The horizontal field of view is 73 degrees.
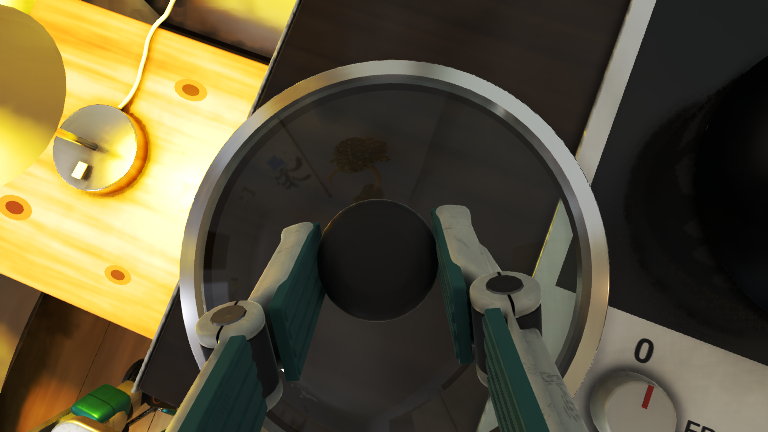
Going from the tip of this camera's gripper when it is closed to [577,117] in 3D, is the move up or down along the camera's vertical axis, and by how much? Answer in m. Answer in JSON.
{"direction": "up", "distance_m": 0.074}

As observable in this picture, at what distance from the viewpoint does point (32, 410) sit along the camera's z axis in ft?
4.014

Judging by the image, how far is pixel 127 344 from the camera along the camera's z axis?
122.4cm

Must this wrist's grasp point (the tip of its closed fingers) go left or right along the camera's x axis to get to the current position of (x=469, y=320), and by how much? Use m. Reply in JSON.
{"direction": "right", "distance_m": 0.026}

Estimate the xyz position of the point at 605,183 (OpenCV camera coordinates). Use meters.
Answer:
(0.123, -0.018, 0.287)

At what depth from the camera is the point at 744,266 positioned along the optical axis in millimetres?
253

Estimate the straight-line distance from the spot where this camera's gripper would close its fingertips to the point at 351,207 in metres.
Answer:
0.022

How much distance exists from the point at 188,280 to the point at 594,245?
16.9 centimetres

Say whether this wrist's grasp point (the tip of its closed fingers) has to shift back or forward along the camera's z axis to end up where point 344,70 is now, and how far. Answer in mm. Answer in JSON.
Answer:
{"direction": "forward", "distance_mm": 56}

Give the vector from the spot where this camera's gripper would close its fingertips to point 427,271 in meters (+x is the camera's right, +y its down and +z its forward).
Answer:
(0.016, 0.001, -0.003)

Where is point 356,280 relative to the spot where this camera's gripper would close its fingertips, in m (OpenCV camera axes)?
(-0.007, 0.004, -0.003)

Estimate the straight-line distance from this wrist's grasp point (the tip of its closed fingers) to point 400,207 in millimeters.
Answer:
22

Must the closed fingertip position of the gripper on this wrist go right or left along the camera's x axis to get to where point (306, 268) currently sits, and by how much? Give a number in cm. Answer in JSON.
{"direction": "left", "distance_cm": 2.2}

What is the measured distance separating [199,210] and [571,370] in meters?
0.167

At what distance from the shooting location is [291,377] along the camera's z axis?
0.460 ft

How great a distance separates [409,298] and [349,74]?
0.357 ft

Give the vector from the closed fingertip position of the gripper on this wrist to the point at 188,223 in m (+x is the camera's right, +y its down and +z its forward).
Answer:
(-0.083, -0.014, 0.053)

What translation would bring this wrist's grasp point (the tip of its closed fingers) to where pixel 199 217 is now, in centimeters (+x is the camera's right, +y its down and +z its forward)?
(-7.7, -1.7, 5.2)

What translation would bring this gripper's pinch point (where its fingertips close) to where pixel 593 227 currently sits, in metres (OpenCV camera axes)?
(0.087, -0.013, 0.038)

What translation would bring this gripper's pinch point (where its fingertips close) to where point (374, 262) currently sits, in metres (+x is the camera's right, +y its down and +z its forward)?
(-0.001, -0.002, -0.003)
